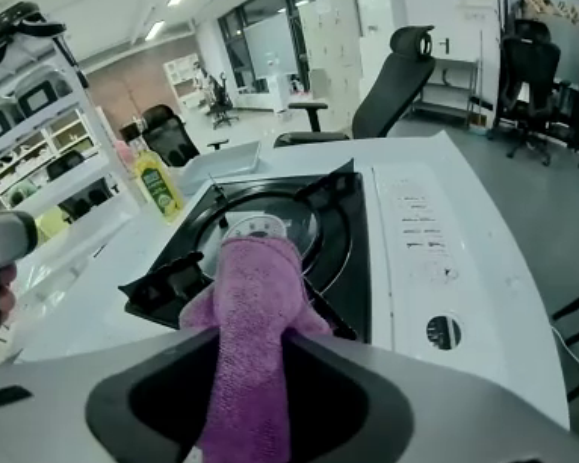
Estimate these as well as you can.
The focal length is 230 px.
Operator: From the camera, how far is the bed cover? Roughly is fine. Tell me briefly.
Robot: I can't find the bed cover in this picture.
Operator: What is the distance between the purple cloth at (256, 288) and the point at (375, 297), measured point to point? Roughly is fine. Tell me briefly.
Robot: Approximately 10 cm.
